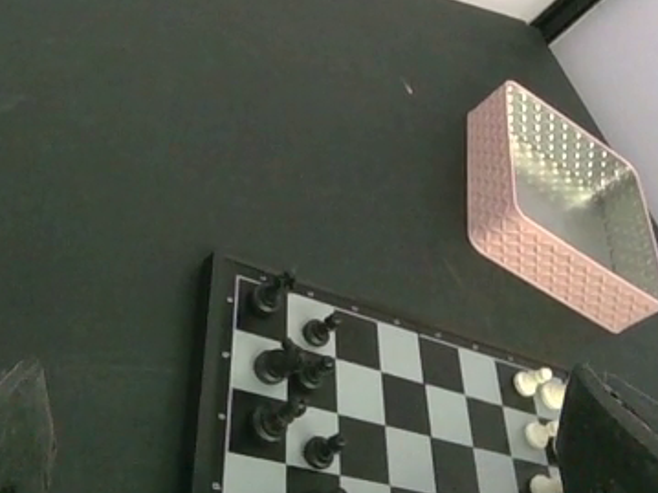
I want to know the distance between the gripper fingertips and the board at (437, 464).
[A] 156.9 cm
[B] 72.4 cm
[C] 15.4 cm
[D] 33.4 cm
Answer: D
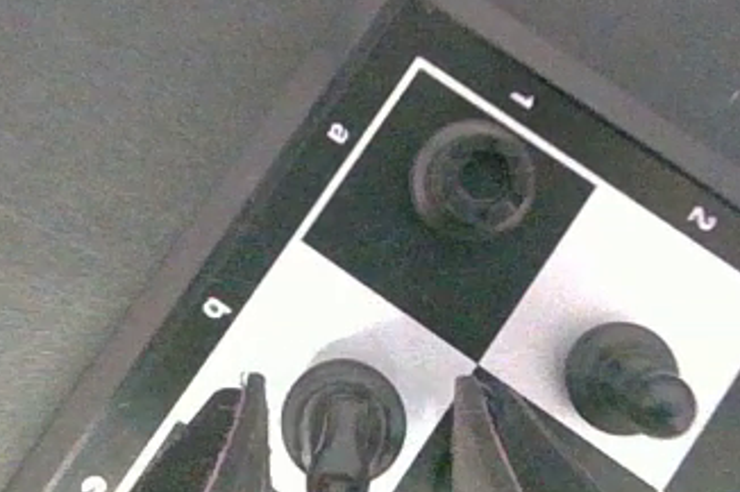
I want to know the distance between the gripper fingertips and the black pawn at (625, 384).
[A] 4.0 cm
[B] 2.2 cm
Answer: A
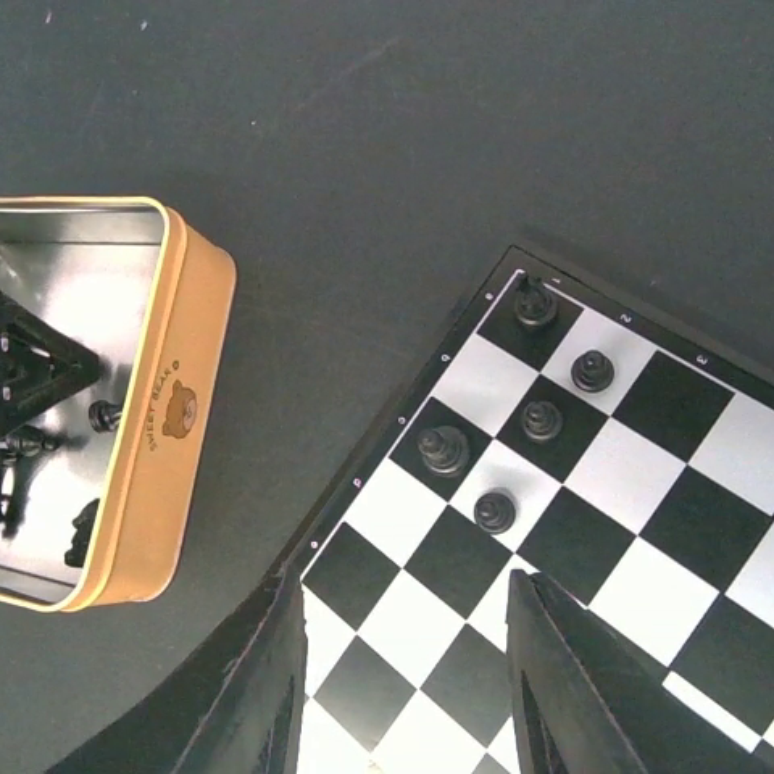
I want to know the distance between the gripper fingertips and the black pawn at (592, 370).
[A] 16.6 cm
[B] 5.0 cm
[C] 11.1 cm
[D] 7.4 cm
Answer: A
